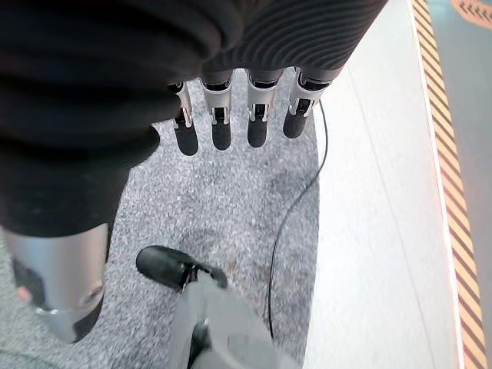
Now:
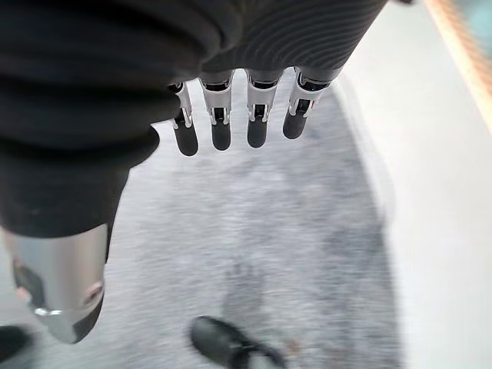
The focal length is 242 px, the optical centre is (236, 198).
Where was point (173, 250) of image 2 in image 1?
hidden
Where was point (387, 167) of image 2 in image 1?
[326, 117]
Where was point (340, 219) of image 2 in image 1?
[281, 161]
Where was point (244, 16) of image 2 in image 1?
on the gripper
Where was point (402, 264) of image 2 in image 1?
[324, 202]
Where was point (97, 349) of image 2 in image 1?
hidden
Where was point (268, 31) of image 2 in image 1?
on the gripper
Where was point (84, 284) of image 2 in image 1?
on the gripper
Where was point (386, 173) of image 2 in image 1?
[324, 122]
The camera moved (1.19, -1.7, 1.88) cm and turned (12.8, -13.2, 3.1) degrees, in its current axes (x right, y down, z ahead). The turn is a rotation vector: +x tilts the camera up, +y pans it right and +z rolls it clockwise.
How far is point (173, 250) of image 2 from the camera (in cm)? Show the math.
In image 1: hidden, so can't triangulate
Depth ≈ 55.7 cm
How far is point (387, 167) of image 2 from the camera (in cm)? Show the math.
In image 1: (326, 117)
Lens distortion: small
Corrected for the turn = (326, 117) rotated by (-12.8, 13.2, -3.1) degrees = (386, 162)
Parallax in y = 162 − 167 = -5 px, too small to triangulate
Depth ≈ 68.5 cm
